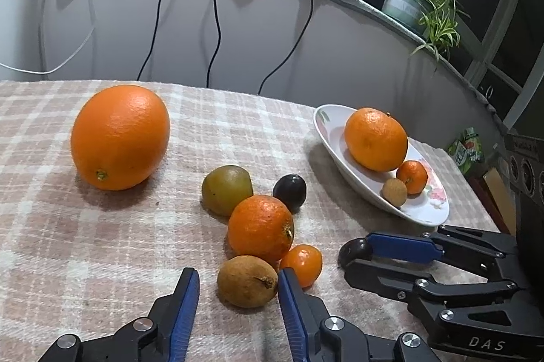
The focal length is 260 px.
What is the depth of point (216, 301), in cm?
13.3
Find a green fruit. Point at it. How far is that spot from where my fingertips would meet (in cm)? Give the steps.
Where the fingertips would meet: pixel (238, 275), depth: about 13.1 cm
Green fruit: pixel (226, 187), depth: about 15.8 cm
Ahead = object depth - fingertip depth = 15.8 - 13.1 = 2.7 cm
Right of the fingertips: about -0.7 cm
Down from the fingertips: about -4.7 cm
Distance = sqrt(ahead^2 + right^2 + down^2) = sqrt(2.7^2 + (-0.7)^2 + (-4.7)^2) = 5.5 cm
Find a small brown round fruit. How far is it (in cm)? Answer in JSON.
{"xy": [247, 282], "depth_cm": 12.0}
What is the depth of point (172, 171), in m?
0.187
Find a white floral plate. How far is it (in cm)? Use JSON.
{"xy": [429, 207], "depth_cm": 22.2}
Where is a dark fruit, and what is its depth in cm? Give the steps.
Pixel: (290, 188)
Edge pixels: (279, 179), (304, 201)
Apparent size = sqrt((304 - 279)^2 + (201 - 179)^2) = 33 px
True size: about 2.4 cm
Distance from the camera = focal length * true size / apparent size = 260 * 2.4 / 33 = 18.9 cm
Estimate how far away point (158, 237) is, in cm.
15.0
